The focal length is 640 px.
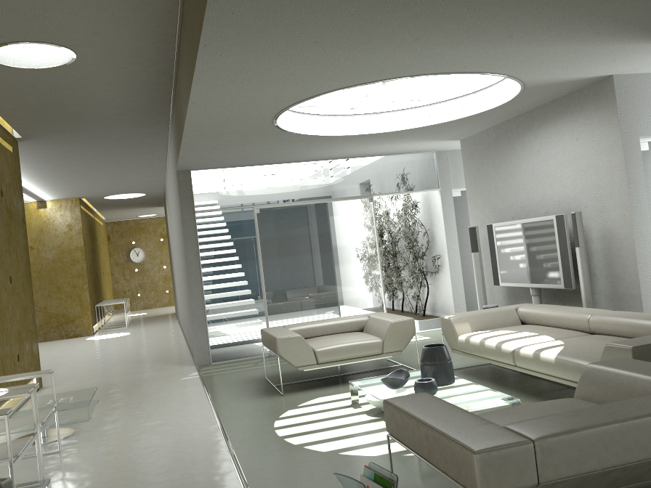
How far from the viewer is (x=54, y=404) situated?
519 cm

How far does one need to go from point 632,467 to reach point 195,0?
3.30 m

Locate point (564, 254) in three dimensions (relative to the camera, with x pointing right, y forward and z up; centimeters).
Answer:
(246, 668, -11)

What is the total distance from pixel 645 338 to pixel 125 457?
12.3 feet

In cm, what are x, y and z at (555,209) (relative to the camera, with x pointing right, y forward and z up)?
(253, 711, 38)

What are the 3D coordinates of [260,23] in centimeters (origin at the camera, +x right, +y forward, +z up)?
(-37, 365, 126)

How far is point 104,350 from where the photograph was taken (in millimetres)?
11931

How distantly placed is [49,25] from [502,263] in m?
5.58

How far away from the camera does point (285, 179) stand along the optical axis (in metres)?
9.26

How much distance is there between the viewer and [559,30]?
14.6ft

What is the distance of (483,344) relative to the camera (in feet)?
19.0

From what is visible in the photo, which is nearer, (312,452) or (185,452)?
(312,452)

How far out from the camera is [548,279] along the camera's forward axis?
7.00 metres

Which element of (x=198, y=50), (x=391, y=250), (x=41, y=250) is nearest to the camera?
(x=198, y=50)

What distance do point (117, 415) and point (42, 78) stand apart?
3.33 metres

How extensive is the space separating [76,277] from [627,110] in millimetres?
12798

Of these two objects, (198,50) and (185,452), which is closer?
(198,50)

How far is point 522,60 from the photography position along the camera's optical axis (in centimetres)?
514

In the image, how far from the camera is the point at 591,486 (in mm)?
2613

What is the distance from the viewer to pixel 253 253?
9.11 meters

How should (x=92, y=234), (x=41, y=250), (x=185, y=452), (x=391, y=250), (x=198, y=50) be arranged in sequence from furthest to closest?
(x=92, y=234), (x=41, y=250), (x=391, y=250), (x=185, y=452), (x=198, y=50)

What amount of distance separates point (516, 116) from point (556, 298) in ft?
7.12

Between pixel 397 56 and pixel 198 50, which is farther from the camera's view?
pixel 397 56
